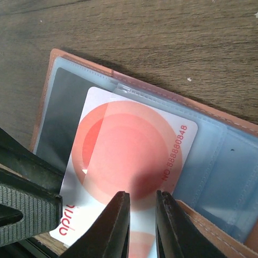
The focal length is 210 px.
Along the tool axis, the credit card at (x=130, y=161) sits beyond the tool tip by 0.9 centimeters.
